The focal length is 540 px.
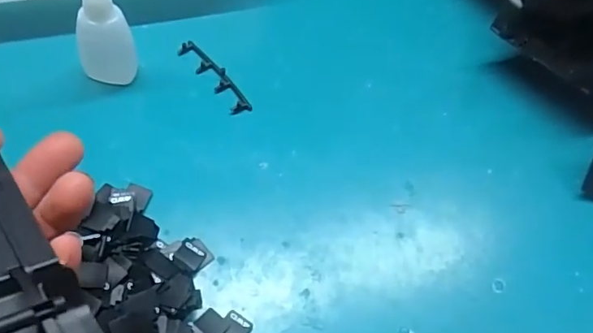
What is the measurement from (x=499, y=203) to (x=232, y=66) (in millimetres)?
183

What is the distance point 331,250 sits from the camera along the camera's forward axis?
29.3cm

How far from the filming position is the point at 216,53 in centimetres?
35.8

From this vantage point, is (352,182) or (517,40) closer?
(352,182)

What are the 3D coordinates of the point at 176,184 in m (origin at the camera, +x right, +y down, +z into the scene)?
(-0.069, 0.010, 0.301)

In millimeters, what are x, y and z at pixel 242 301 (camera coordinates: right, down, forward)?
(-28, 69, 268)

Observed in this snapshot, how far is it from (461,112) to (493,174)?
45 millimetres

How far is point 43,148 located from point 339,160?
6.87 inches

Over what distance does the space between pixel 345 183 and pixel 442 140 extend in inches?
2.81

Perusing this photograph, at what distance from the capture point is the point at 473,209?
0.322m

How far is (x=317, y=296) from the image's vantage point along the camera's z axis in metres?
0.277

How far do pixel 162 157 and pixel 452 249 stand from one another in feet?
0.564

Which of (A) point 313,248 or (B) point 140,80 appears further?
(B) point 140,80

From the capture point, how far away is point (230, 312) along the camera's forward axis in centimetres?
26.3

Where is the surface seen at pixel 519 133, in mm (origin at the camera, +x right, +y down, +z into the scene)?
(135, -19, 349)

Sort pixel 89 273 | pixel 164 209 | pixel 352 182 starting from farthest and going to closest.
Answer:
pixel 352 182
pixel 164 209
pixel 89 273

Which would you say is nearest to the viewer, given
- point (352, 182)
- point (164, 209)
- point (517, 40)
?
point (164, 209)

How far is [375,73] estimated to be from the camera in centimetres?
36.8

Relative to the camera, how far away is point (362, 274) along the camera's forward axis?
28.7 centimetres

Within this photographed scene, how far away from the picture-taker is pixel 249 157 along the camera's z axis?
0.319m

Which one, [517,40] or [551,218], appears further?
[517,40]

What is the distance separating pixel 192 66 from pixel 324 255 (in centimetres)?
15.3

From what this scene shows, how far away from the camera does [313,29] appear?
0.396m
